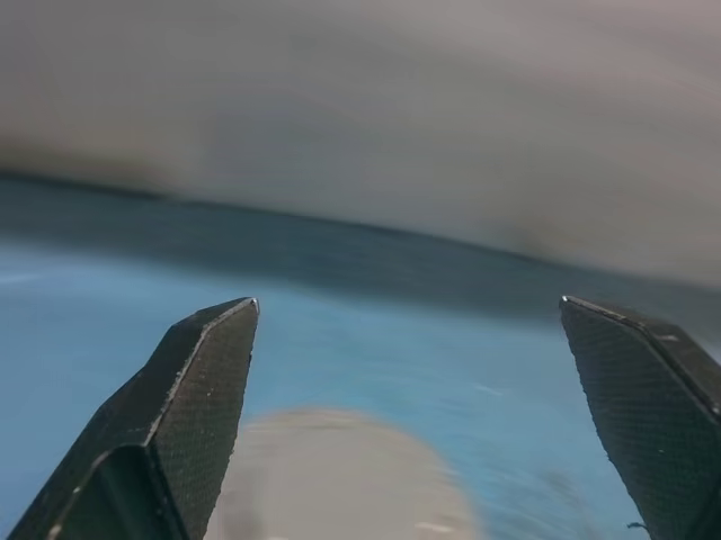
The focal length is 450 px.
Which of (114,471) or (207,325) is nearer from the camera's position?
(114,471)

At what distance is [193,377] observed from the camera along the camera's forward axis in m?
0.07

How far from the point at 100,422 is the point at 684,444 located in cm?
8.3

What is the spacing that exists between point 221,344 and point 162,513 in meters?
0.03

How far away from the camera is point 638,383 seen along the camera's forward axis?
0.07 m

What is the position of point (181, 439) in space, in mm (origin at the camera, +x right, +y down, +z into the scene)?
(-27, 25, 65)

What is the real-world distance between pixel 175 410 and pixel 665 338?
77mm

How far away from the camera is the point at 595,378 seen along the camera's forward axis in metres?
0.09

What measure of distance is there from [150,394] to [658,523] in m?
0.08

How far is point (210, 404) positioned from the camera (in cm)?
7.5

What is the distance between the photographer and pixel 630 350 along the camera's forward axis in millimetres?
77

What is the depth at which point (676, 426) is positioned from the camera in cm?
6.5

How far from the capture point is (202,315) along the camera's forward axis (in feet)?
0.27

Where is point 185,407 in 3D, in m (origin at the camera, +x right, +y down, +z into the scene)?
(-0.027, 0.020, 0.066)

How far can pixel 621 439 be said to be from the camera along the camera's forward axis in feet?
0.26

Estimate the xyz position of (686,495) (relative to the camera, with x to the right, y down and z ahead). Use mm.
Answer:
(47, 32, 63)

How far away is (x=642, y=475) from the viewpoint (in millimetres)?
74
